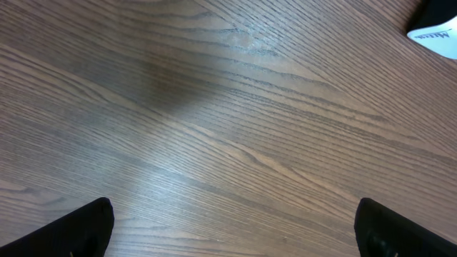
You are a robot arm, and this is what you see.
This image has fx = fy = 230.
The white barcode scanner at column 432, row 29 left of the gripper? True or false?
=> false
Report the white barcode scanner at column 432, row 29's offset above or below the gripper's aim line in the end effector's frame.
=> 0.060 m up
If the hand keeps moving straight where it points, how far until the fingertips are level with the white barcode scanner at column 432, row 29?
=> 0.187 m
